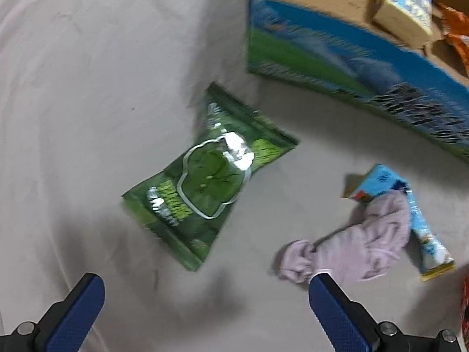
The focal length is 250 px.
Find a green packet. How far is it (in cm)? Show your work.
Position in the image: (184, 204)
Edge pixels: (157, 235), (256, 111)
Apparent span = sqrt((256 - 157)**2 + (235 - 111)**2) = 159 px
Physical span ~ 12.7 cm
Depth = focal length * physical span / apparent span = 250 * 12.7 / 159 = 20.0 cm
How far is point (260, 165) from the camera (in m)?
0.184
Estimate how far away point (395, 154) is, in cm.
19.3
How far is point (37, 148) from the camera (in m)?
0.220
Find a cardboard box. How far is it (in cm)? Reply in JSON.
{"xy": [409, 88], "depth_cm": 12.2}
